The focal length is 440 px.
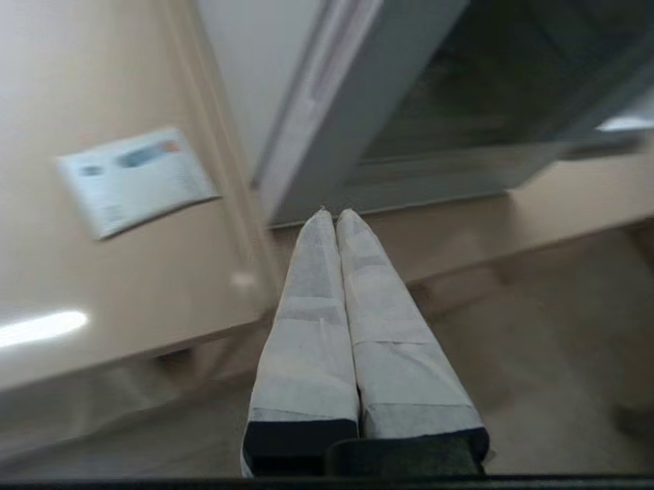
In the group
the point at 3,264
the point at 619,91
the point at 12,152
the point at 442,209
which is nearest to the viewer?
the point at 3,264

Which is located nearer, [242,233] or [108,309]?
[108,309]

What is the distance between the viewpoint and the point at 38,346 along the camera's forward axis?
0.336 metres

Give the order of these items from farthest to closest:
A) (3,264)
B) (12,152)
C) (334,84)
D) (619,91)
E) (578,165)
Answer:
(578,165)
(619,91)
(12,152)
(3,264)
(334,84)

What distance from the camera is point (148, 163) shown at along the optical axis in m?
0.444

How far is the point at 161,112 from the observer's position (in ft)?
1.570

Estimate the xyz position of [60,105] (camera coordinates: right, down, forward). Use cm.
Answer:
(-27.6, -14.4, 44.1)

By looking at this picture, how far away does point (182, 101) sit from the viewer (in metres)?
0.493

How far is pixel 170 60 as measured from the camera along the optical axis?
51.7 centimetres

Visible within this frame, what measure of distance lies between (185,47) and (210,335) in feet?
1.111

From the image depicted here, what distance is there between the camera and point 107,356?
35.4cm

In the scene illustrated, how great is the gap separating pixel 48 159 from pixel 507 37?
0.405 meters

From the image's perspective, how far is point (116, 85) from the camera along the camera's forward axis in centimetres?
47.8

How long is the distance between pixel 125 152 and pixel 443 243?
1.262 ft

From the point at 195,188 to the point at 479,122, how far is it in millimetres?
282

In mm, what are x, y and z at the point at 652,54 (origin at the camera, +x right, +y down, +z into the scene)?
(282, -166, 406)

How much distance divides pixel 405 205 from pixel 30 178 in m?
0.405

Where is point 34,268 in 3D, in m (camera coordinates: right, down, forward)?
(-0.249, 0.020, 0.361)

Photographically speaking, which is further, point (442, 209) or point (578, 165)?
point (578, 165)

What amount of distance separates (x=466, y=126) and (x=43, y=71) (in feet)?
1.433

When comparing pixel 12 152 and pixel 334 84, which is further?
pixel 12 152

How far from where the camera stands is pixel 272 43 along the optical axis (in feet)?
1.108

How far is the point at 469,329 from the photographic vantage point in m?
1.620
